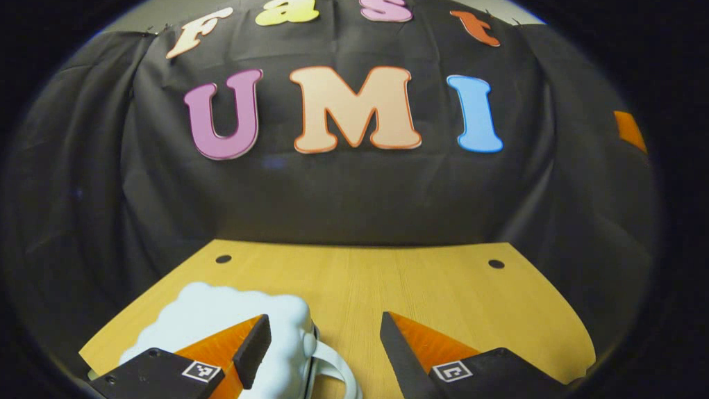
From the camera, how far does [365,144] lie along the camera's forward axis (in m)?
0.553

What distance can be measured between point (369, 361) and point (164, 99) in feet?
3.259

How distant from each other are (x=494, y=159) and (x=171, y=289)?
975 mm

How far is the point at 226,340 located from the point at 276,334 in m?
0.105

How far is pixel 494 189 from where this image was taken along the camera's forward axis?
1.947 ft

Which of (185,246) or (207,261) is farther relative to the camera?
(185,246)

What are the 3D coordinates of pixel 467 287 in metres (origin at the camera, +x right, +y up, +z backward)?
(0.266, -0.214, -0.423)

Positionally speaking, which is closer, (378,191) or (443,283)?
(443,283)

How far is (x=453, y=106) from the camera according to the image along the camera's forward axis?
1.708ft

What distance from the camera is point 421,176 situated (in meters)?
0.578

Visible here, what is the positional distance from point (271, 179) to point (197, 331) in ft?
1.621

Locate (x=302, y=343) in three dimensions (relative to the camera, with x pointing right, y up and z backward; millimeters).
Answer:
(-49, -166, -179)

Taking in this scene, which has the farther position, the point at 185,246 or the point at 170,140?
the point at 185,246

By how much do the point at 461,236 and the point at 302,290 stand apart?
0.520 m

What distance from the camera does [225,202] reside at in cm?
60.8

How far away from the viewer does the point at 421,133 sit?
544 mm

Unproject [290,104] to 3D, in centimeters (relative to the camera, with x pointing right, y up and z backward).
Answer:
(-15.6, 28.6, -51.6)

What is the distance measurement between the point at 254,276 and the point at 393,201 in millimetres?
428

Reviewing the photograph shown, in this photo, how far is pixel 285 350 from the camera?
0.155 meters

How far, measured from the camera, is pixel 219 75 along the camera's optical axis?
1.576 ft

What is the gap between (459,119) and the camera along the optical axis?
1.739 feet
